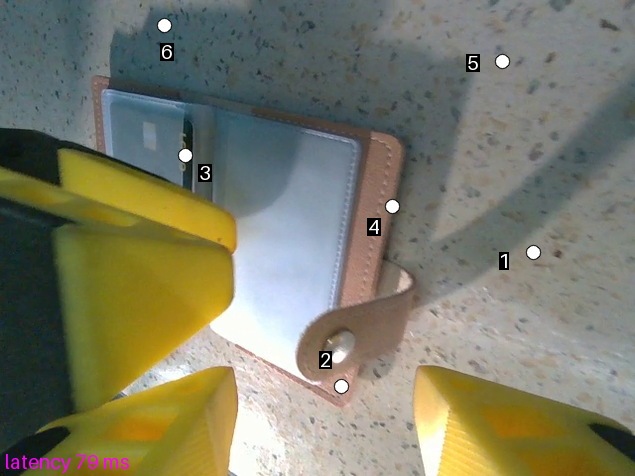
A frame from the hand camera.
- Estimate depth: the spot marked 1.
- The spot marked 1 has a depth from the camera of 107 mm.
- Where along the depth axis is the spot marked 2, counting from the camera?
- The camera sees the spot marked 2 at a depth of 149 mm.
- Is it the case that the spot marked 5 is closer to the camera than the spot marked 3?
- Yes
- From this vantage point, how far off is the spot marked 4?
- Seen from the camera, the spot marked 4 lies at a depth of 118 mm.
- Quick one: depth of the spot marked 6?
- The distance between the lens and the spot marked 6 is 158 mm.
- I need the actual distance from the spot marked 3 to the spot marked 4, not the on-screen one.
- The distance of the spot marked 3 from the spot marked 4 is about 86 mm.
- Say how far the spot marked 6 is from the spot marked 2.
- The 3D distance between the spot marked 6 and the spot marked 2 comes to 162 mm.
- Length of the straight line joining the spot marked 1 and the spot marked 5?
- A straight line from the spot marked 1 to the spot marked 5 would be 51 mm long.
